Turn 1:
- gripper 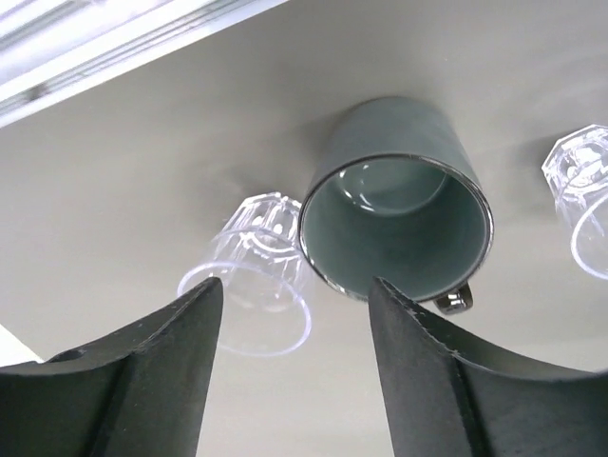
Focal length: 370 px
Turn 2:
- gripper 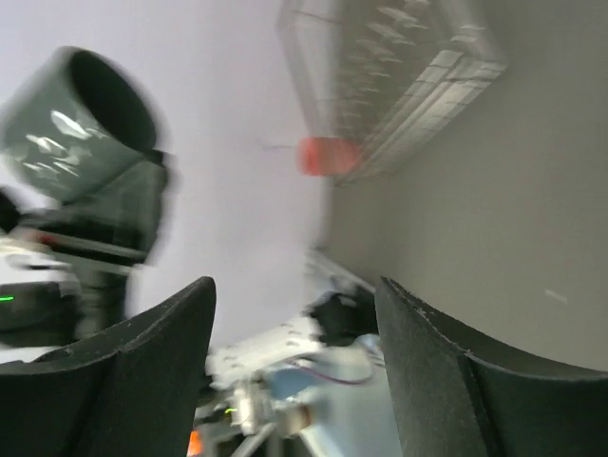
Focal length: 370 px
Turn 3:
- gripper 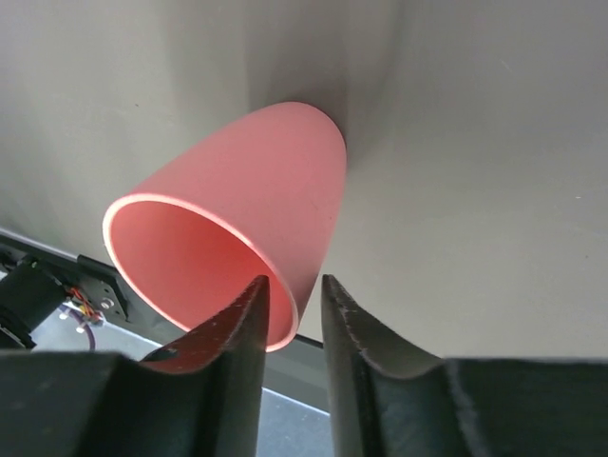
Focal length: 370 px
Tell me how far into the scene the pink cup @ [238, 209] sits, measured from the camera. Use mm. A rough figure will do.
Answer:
The pink cup @ [238, 209] lies at roughly 108 mm from the camera.
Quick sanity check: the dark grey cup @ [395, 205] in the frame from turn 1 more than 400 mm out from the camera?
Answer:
no
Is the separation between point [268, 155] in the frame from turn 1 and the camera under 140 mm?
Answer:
no
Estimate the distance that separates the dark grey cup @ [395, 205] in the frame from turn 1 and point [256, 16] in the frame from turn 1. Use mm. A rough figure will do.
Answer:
The dark grey cup @ [395, 205] in the frame from turn 1 and point [256, 16] in the frame from turn 1 sit about 143 mm from each other.
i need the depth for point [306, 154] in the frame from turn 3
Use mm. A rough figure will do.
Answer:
Seen from the camera, point [306, 154] in the frame from turn 3 lies at a depth of 143 mm.
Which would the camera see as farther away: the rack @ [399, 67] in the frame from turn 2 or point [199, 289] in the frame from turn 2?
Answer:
Of the rack @ [399, 67] in the frame from turn 2 and point [199, 289] in the frame from turn 2, the one sitting further away is the rack @ [399, 67] in the frame from turn 2.
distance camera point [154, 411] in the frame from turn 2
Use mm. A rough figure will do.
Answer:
In camera coordinates, point [154, 411] in the frame from turn 2 has a depth of 85 mm.
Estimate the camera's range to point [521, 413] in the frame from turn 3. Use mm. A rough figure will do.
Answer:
Point [521, 413] in the frame from turn 3 has a depth from the camera of 31 mm.
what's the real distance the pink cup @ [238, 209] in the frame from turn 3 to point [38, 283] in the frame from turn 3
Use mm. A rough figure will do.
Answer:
The distance from the pink cup @ [238, 209] in the frame from turn 3 to point [38, 283] in the frame from turn 3 is 399 mm.
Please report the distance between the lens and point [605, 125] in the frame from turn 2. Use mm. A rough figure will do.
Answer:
The range from the camera to point [605, 125] in the frame from turn 2 is 363 mm.
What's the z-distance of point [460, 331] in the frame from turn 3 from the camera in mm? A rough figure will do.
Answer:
Relative to the camera, point [460, 331] in the frame from turn 3 sits at a depth of 254 mm.
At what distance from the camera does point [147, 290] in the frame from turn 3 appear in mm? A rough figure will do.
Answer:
By my estimate, point [147, 290] in the frame from turn 3 is 152 mm from the camera.
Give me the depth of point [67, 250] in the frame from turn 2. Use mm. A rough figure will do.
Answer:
The distance from the camera to point [67, 250] in the frame from turn 2 is 310 mm.
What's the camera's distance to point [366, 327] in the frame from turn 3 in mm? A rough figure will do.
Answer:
The camera sees point [366, 327] in the frame from turn 3 at a depth of 92 mm.
